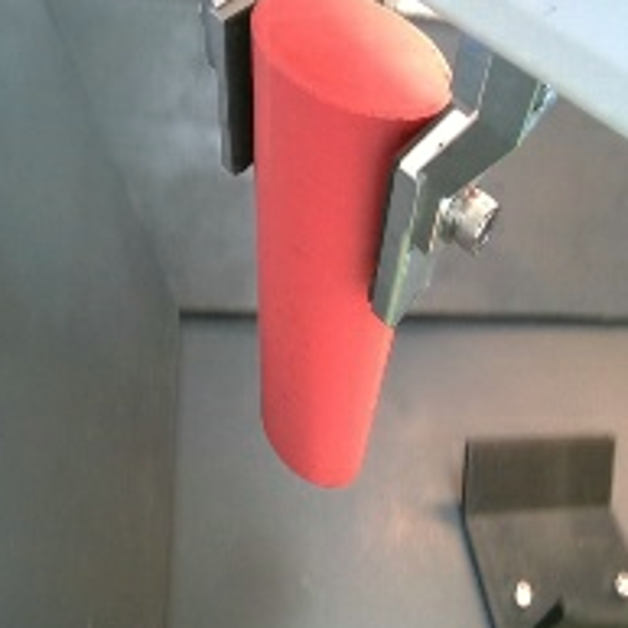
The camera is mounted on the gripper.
sensor-to-point 161,431 distance: 34.8 cm
depth at point 1,24: 34.3 cm
point 56,138/point 512,190 closer to camera: Point 56,138
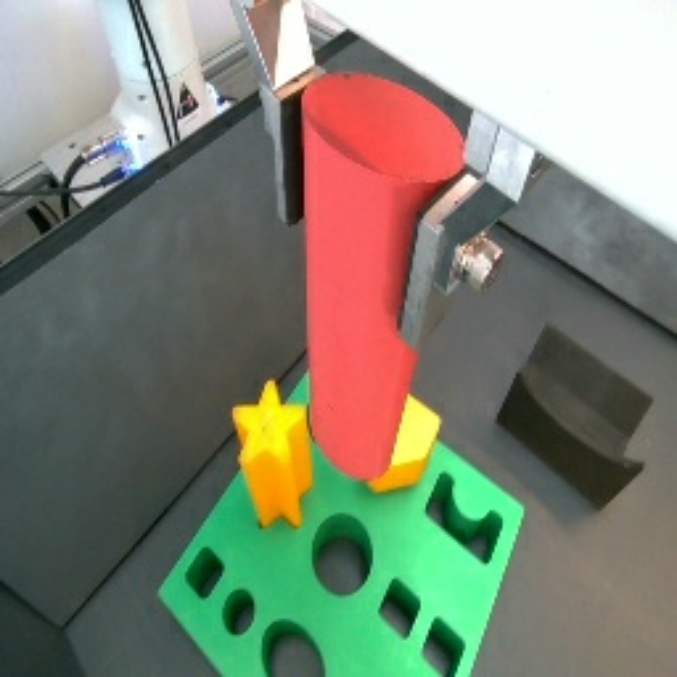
sensor-to-point 413,387 distance: 49.1 cm
depth at point 405,641: 32.3 cm
point 501,519/point 532,448 closer to camera: Point 501,519
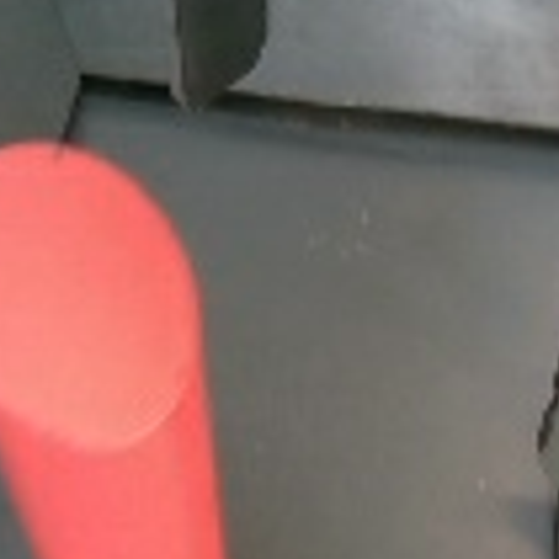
sensor-to-point 247,157 distance: 37.1 cm
depth at point 199,66: 15.7 cm
point 13,263/point 391,348 closer to camera: Point 13,263
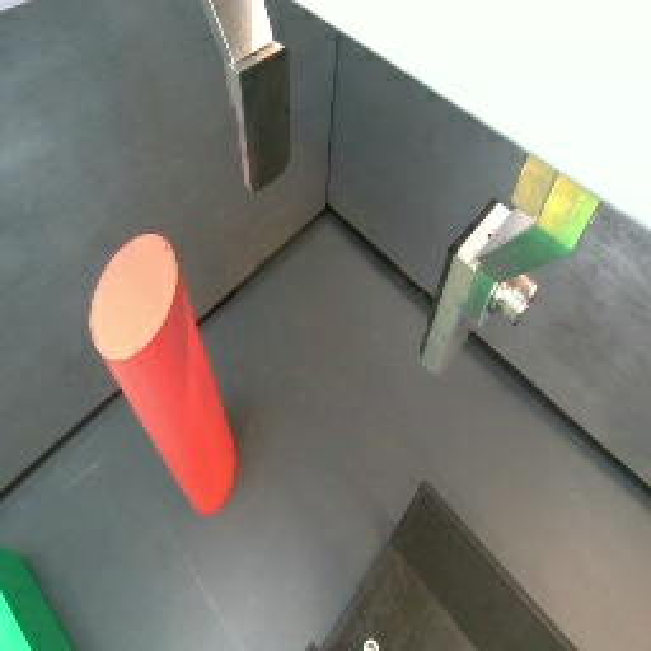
sensor-to-point 273,263 distance: 38.5 cm
depth at point 334,133: 40.9 cm
point 273,385/point 143,616 closer to camera: Point 143,616
